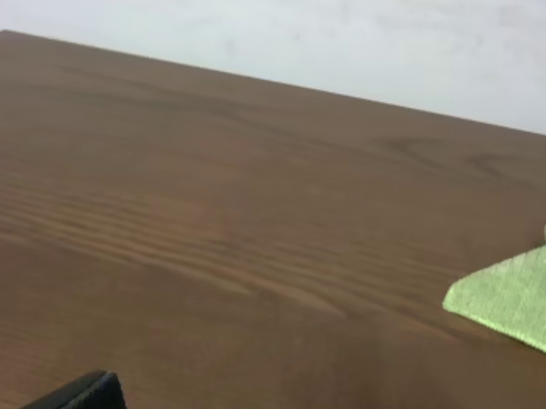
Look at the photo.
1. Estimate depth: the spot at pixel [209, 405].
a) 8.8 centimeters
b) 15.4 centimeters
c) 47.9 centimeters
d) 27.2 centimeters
d
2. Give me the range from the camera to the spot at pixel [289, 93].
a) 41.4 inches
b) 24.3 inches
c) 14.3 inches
b
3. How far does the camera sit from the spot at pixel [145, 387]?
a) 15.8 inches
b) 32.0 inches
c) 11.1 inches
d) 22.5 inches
c
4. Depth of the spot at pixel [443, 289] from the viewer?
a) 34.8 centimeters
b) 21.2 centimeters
a
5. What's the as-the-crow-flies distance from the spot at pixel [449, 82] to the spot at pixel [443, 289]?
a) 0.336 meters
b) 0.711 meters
a
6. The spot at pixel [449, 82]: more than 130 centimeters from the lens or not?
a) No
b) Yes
a
